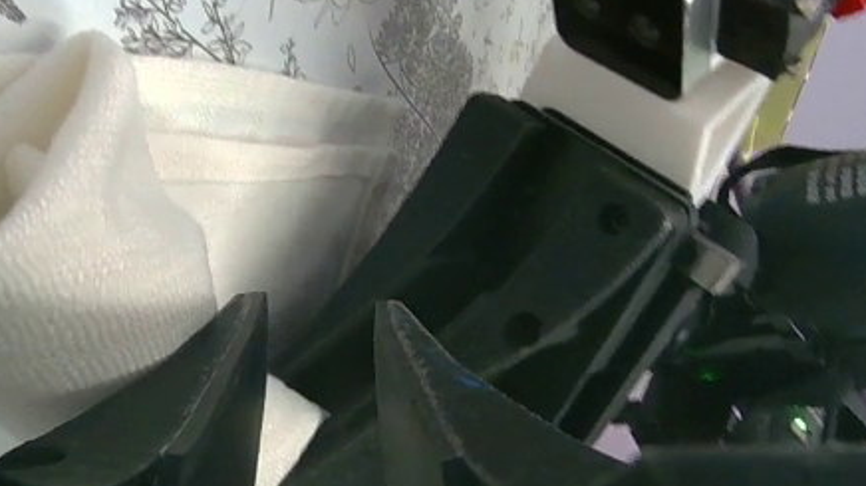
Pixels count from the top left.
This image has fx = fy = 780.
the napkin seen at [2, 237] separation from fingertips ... 67mm
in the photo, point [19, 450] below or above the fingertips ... below
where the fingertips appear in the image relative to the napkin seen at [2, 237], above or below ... below
